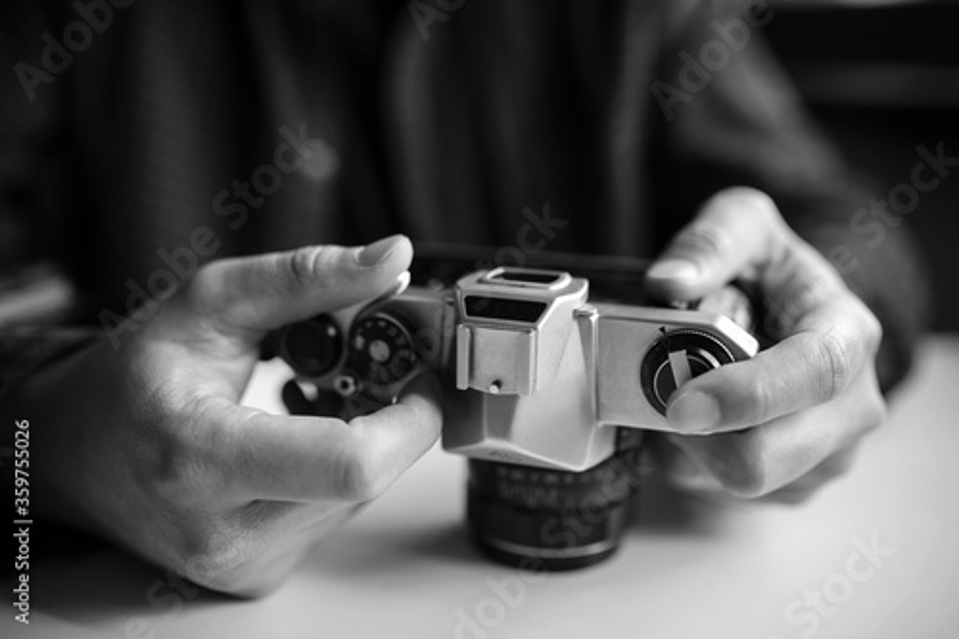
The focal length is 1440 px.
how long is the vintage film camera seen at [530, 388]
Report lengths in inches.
5.5
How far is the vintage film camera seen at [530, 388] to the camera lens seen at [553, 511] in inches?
2.5
